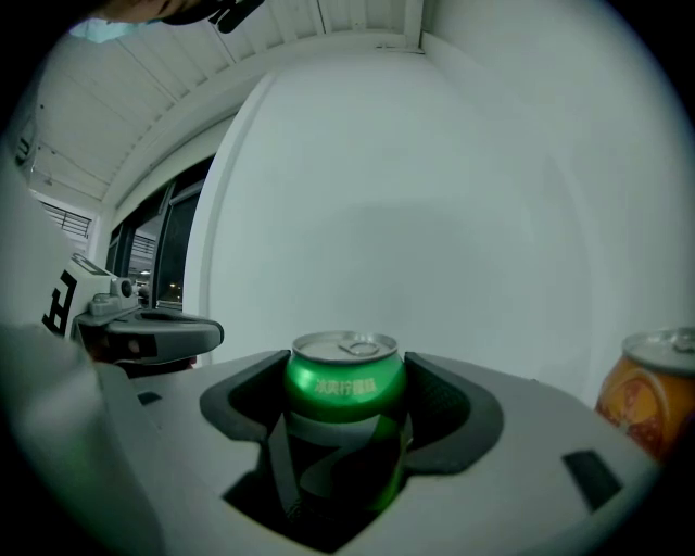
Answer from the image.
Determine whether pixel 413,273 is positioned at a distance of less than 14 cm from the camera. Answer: no
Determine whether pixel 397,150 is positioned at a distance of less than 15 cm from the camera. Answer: no
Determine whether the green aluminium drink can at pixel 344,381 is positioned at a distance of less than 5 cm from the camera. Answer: no
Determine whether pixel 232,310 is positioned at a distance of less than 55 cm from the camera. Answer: yes
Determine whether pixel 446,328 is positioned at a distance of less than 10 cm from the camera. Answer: no
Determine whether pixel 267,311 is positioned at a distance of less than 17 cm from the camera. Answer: no
